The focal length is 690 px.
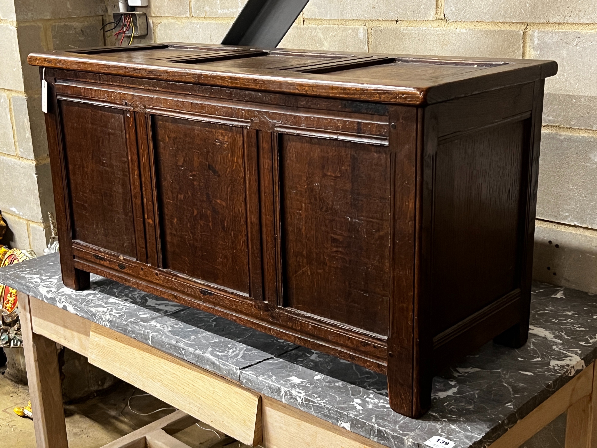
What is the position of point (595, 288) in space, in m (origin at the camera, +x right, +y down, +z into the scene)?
(0.74, 0.16, 1.70)

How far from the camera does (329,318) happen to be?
4.30ft

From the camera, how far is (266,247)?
4.49ft

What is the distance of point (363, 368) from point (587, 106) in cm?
82

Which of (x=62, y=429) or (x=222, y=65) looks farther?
(x=62, y=429)

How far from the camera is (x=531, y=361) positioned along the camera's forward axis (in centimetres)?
139

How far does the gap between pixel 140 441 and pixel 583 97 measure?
1794 mm

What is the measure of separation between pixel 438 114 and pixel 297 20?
1180 mm

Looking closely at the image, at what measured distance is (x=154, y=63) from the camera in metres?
1.48

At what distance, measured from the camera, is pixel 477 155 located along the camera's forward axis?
1.22 m

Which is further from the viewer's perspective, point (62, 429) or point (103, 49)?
point (62, 429)

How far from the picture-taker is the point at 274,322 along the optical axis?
1407 millimetres

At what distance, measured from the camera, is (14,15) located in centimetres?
252

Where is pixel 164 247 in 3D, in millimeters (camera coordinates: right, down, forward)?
(-310, 54, 1595)

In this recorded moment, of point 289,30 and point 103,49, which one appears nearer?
point 103,49

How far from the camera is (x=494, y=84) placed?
3.91ft

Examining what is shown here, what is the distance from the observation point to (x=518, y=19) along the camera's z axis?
1686 mm

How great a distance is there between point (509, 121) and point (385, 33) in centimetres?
78

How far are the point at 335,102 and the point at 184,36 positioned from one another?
59.6 inches

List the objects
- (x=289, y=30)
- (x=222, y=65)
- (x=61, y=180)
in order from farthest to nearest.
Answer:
(x=289, y=30) > (x=61, y=180) > (x=222, y=65)

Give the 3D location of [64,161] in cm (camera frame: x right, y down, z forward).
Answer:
(-60, -16, 176)

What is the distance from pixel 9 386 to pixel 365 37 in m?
2.20

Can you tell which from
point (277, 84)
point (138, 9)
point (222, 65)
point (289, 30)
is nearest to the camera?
point (277, 84)
